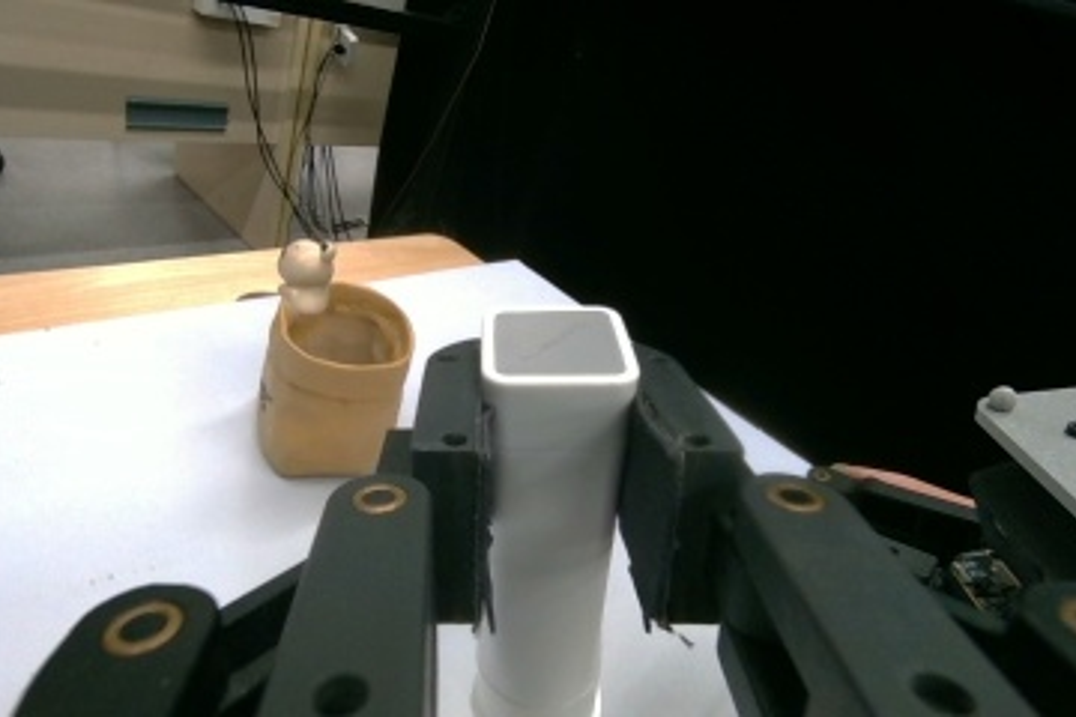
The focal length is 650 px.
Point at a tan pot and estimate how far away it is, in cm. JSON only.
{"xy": [303, 398], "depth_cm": 29.2}
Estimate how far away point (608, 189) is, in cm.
135.4
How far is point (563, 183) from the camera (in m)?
1.435
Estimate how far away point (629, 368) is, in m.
0.091
